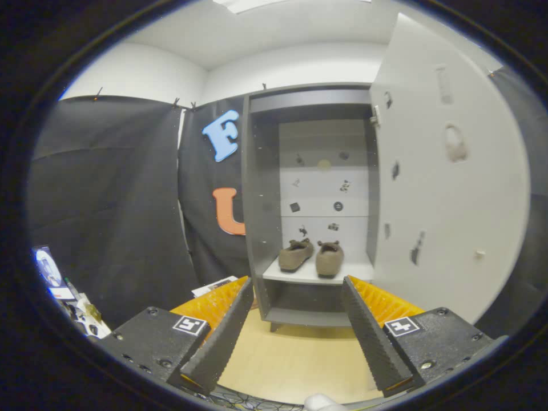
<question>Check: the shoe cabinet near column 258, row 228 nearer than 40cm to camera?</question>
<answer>No.</answer>
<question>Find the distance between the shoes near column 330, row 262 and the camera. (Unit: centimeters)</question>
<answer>47.3cm.</answer>
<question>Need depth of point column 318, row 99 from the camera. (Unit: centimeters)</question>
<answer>42.3cm.</answer>
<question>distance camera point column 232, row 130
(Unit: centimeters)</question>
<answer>110.3cm.</answer>
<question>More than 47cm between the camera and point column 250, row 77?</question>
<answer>Yes.</answer>
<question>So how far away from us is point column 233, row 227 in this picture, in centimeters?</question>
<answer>107.4cm.</answer>
